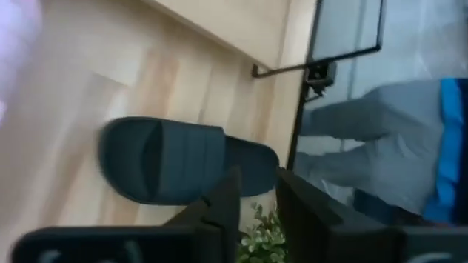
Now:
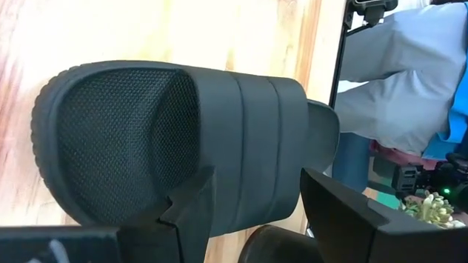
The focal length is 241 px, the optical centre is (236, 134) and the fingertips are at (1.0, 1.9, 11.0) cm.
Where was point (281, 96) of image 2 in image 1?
[207, 134]
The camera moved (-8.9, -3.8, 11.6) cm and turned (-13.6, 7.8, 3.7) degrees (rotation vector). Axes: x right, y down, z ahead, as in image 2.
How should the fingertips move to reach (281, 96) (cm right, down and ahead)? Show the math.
Match in image 1: (207, 134)
Lens distortion: small
Corrected for the turn = (207, 134) rotated by (13.6, -7.8, -3.7) degrees = (170, 78)
Shift in x = 170 - 281 = -111 px
Pixels from centre = 170 - 236 = -66 px
Depth = (focal length * move right - pixels from centre * move ahead) / shift = (241 * (-8.9) - (-66) * 11.6) / (-111) = (-2144.9 - (-765.6)) / (-111) = -1379.3 / (-111) = 12.4 cm
Right of the camera = (x - centre x) * depth / focal length = (281 - 236) * 12.4 / 241 = 2.3 cm
Down from the camera = (y - centre y) * depth / focal length = (96 - 134) * 12.4 / 241 = -2.0 cm
From the fingertips = (right, down, depth) - fingertips = (2.3, -2.0, 12.4) - (1.0, 1.9, 11.0) = (1.3, -3.9, 1.4) cm
Between the fingers? no
